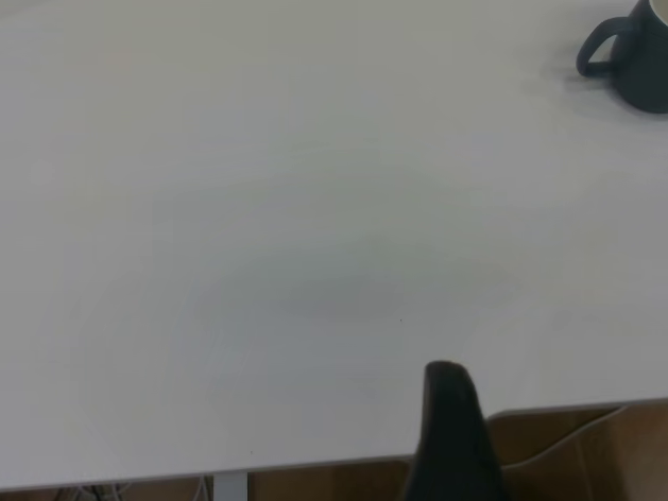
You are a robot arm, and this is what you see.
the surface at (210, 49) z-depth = 615 mm.
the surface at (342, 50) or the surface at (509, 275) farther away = The surface at (342, 50).
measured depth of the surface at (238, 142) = 568 mm.
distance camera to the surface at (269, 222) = 533 mm.
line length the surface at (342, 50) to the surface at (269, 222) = 190 mm.
